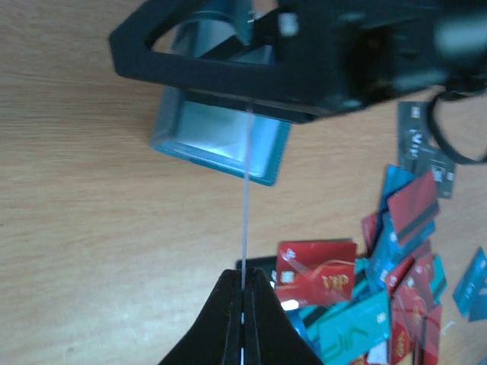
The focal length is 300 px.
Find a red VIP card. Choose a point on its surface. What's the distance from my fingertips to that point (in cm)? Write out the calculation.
Where the fingertips would meet: pixel (243, 285), depth: about 9.5 cm
Red VIP card: pixel (315, 270), depth: about 25.0 cm
Ahead = object depth - fingertip depth = 25.0 - 9.5 = 15.5 cm
Right of the fingertips: about 6.2 cm
Down from the fingertips: about 4.2 cm
Straight-line distance = sqrt(ahead^2 + right^2 + down^2) = sqrt(15.5^2 + 6.2^2 + 4.2^2) = 17.2 cm
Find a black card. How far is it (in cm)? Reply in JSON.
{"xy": [431, 159], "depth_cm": 32.2}
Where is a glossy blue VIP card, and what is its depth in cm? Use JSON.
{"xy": [348, 334], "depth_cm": 27.1}
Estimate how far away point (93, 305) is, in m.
0.172
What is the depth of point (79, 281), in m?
0.168
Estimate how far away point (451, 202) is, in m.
0.353
